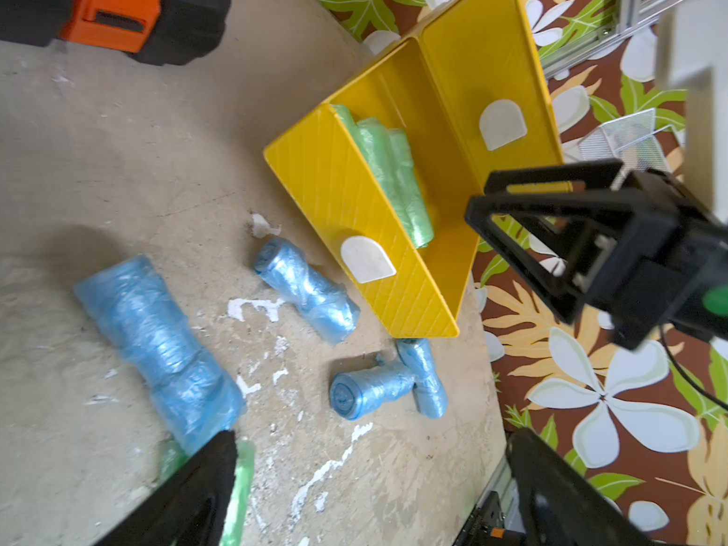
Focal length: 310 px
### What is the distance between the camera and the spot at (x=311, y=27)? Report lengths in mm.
Roughly 410 mm

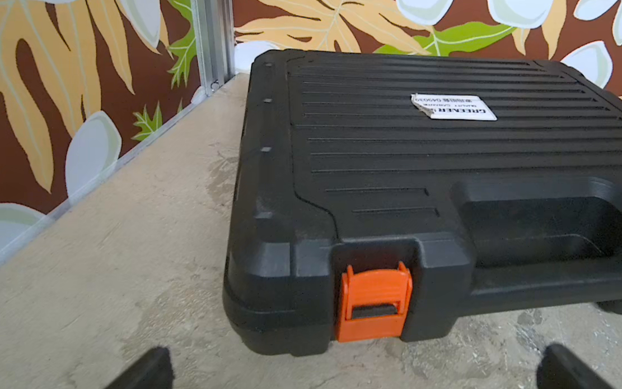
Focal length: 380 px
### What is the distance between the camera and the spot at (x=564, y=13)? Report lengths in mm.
Roughly 382 mm

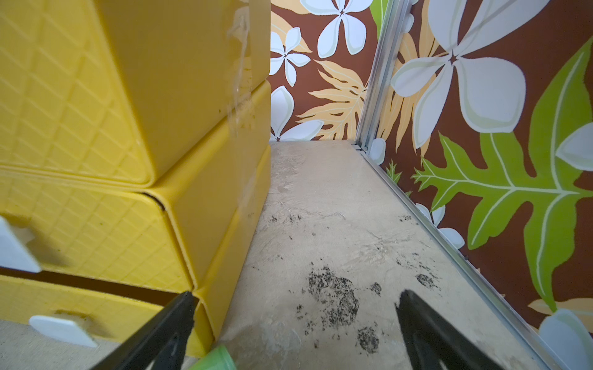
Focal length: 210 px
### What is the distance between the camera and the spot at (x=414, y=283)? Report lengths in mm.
Roughly 227 mm

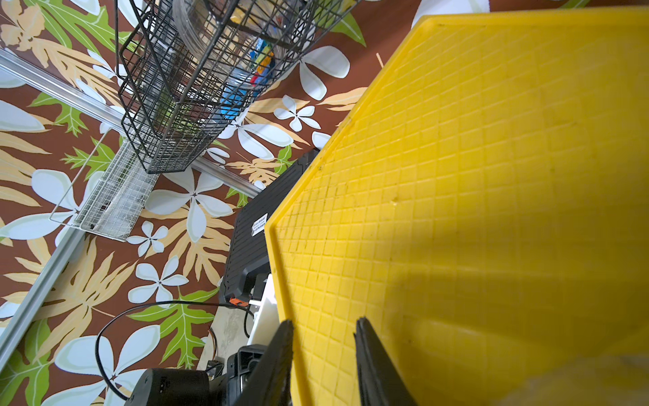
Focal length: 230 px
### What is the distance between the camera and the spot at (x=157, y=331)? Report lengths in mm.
Roughly 677 mm

